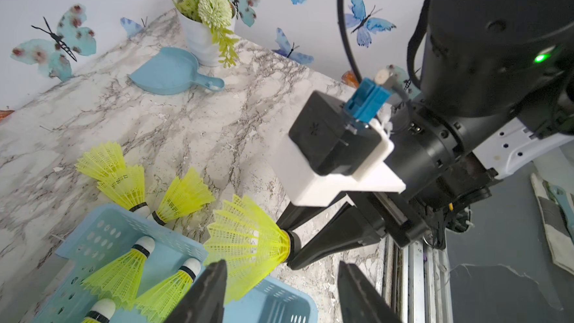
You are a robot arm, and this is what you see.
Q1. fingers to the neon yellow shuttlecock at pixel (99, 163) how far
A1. 0.371 m

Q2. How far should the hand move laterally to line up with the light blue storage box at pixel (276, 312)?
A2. 0.006 m to the left

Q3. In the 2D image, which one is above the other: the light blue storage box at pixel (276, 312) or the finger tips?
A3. the finger tips

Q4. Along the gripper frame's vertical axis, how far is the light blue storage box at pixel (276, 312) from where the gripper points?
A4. 0.255 m down

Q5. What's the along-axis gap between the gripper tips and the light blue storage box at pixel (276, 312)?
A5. 0.120 m

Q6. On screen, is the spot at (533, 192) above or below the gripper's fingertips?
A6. above

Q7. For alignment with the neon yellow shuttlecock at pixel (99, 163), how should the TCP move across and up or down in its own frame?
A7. 0.280 m to the left, then 0.085 m down

